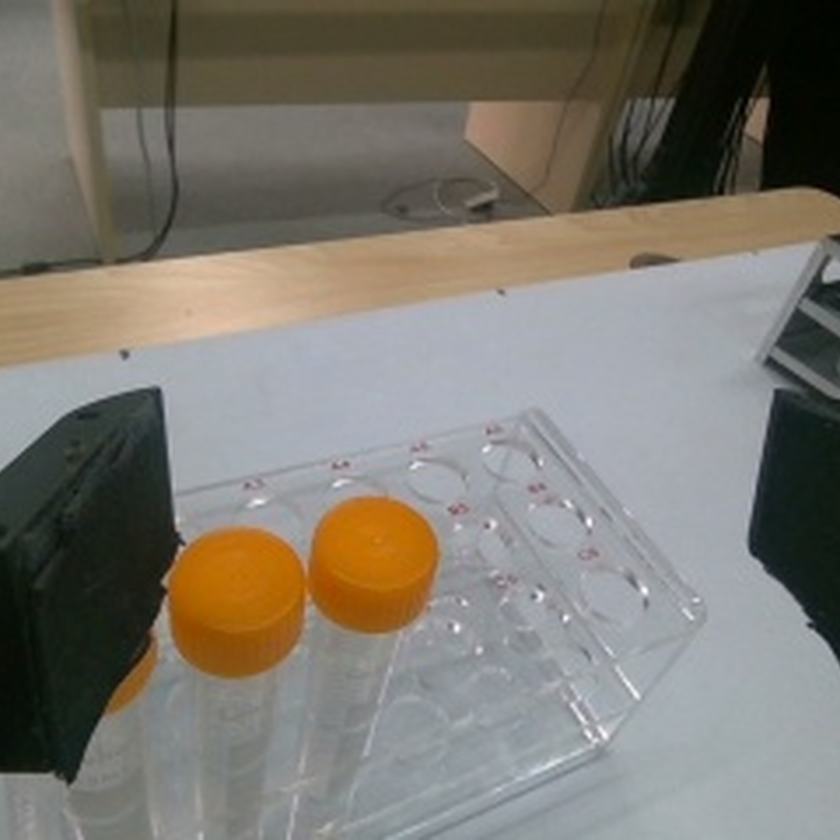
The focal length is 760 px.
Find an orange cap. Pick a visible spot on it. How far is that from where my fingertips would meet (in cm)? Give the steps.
Where the fingertips would meet: pixel (451, 433), depth ≈ 11.2 cm
Orange cap: pixel (372, 568), depth ≈ 11.9 cm
Forward = object depth - fingertip depth = 11.9 - 11.2 = 0.7 cm
Right of the fingertips ≈ -1.2 cm
Down from the fingertips ≈ 2.1 cm
Total distance = sqrt(forward^2 + right^2 + down^2) = sqrt(0.7^2 + (-1.2)^2 + 2.1^2) = 2.5 cm
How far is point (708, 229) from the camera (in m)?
0.556
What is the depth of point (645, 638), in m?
0.180
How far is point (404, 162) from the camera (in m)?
2.189
